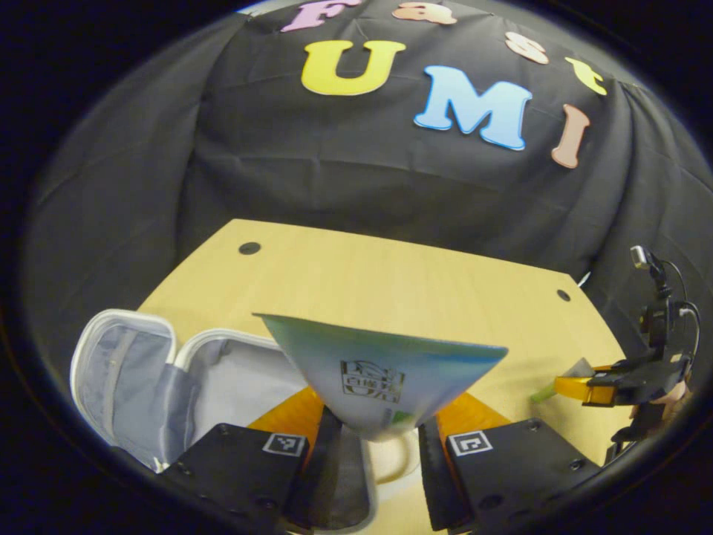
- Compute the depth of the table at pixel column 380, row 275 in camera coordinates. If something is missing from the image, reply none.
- Approximately 55.3 cm.
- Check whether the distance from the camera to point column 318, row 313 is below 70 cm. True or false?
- True.
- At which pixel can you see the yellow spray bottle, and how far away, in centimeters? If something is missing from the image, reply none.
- none
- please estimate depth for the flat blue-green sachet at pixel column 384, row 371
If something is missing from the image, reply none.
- Approximately 6.1 cm.
